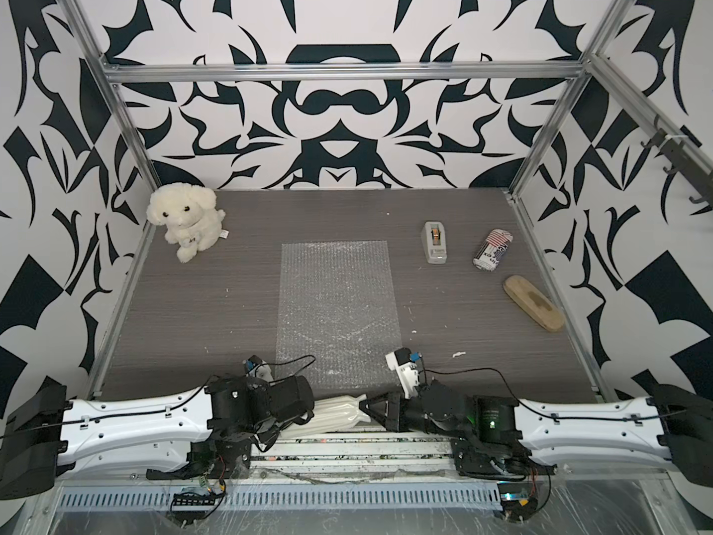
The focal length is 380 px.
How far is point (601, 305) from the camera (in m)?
0.90
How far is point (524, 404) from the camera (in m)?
0.59
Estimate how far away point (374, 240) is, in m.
1.08
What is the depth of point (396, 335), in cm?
92.3
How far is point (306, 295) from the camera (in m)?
0.99
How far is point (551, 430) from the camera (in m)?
0.55
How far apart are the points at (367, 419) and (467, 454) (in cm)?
21.8
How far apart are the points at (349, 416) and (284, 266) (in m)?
0.43
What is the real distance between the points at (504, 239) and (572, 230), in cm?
16.5
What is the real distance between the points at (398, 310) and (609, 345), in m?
0.51
